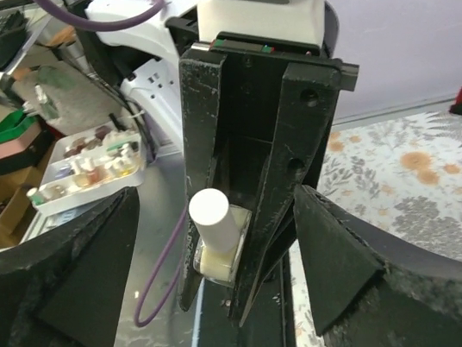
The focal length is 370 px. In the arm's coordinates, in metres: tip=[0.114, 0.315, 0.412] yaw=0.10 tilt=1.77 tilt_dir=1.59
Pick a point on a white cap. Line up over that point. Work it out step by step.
White cap: at (209, 213)
Where the gripper would land: (230, 220)
Offset right in the image ≈ -0.004 m
Offset up in the image ≈ -0.009 m
Image right, in the arm's axes = (cos(yaw), sin(yaw)) = (cos(0.10), sin(0.10)) = (0.995, 0.100)
Image up, in the arm's axes = (-sin(yaw), cos(yaw)) = (-0.100, 0.995)
Move = offset right * image right + offset up * image up = -0.004 * (0.995, 0.100) + (-0.009) * (-0.100, 0.995) = (-0.003, -0.009) m
Target = tip + move = (0.114, 0.315) + (-0.003, -0.009) = (0.111, 0.306) m
Distance to move = sqrt((-0.003)^2 + (-0.009)^2) = 0.009 m
Lined up before the move (within 0.02 m)? 0.009 < 0.02, so yes
